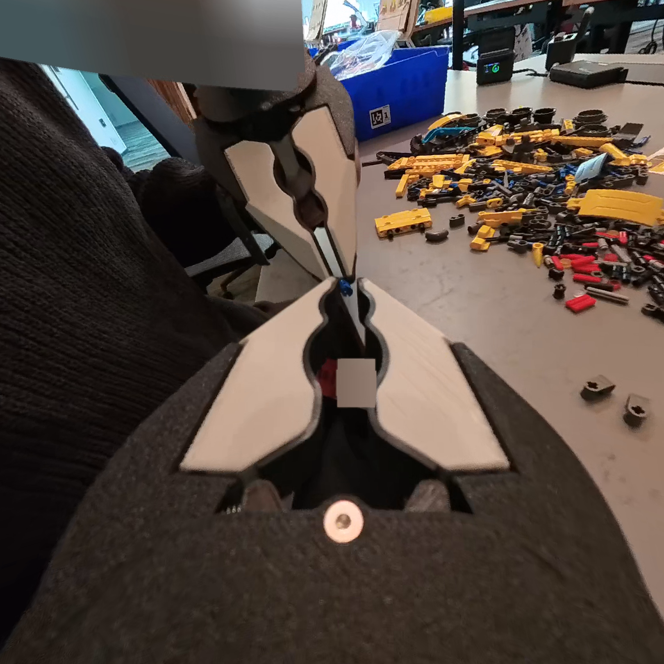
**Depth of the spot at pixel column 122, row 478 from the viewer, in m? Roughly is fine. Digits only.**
0.07

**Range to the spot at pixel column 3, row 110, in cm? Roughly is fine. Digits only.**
17

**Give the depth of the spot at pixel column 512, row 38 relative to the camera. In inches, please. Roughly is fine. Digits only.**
26

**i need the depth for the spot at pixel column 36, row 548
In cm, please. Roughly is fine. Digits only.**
15

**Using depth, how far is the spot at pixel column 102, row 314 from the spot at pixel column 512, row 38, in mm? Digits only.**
950

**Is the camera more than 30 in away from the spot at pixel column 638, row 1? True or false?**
true

